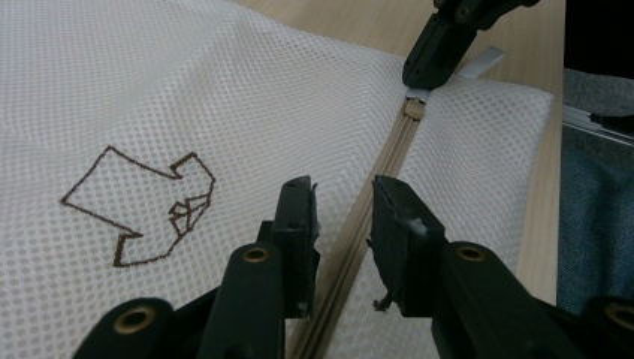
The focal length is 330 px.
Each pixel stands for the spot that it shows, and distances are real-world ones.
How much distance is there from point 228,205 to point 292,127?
57 millimetres

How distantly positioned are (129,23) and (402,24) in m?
0.20

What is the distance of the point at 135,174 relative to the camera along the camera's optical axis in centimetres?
16.0

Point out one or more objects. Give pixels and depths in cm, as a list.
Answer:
- brown arrow [141, 205]: 15.2 cm

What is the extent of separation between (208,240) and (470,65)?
0.18m

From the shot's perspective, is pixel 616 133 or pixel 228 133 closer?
pixel 228 133

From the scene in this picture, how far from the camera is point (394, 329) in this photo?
10.8 cm

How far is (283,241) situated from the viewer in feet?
0.24

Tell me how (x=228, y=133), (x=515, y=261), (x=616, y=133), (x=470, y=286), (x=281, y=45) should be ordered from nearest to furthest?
(x=470, y=286) < (x=515, y=261) < (x=228, y=133) < (x=281, y=45) < (x=616, y=133)

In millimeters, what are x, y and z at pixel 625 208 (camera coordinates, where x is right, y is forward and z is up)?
(206, 215, -19)

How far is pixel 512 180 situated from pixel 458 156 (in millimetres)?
28

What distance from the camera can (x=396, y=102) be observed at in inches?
7.50

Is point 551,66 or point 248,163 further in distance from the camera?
point 551,66

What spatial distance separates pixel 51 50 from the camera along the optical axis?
0.665 ft

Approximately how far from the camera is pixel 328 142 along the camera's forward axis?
177 mm

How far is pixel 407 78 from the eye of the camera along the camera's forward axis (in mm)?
193

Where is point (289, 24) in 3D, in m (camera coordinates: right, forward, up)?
(-0.020, 0.237, 0.114)

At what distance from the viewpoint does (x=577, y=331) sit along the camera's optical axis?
5.5 centimetres
